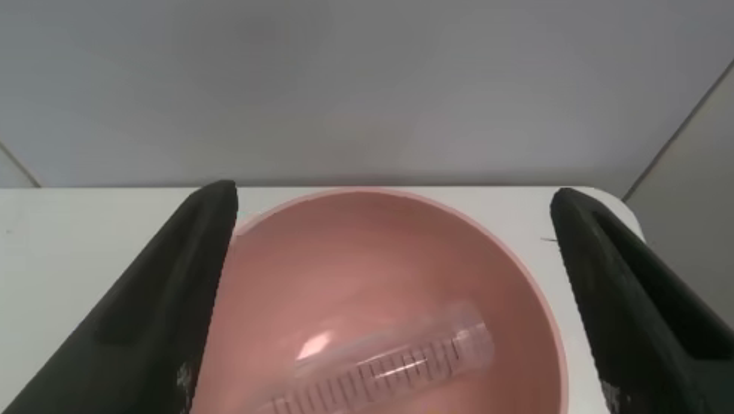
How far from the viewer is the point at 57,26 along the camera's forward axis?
217 millimetres

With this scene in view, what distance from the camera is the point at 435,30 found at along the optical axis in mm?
227

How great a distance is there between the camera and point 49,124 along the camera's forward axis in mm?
267

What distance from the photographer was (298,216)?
22.2 centimetres

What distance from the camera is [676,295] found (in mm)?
85

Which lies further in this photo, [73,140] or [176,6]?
[73,140]

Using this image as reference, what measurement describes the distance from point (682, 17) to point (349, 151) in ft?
0.582

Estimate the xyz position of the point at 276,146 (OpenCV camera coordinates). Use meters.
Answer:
(-0.054, -0.036, 0.289)

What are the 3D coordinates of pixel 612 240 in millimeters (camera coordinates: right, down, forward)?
(50, 7, 99)

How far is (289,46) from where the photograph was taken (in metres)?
0.232

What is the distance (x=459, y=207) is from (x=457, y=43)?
11.0 centimetres

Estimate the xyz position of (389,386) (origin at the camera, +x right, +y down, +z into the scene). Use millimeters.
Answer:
(11, 89, 237)

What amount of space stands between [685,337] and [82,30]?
0.252 metres

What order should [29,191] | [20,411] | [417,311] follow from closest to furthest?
[20,411] < [417,311] < [29,191]

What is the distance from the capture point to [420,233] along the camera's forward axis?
23.0 centimetres

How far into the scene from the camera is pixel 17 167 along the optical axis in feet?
0.971

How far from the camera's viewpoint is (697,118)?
0.915 feet

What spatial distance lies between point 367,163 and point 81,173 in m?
0.183

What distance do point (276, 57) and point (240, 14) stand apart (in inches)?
1.07

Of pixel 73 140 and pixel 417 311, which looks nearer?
pixel 417 311

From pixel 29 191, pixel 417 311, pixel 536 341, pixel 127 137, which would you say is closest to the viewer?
pixel 536 341
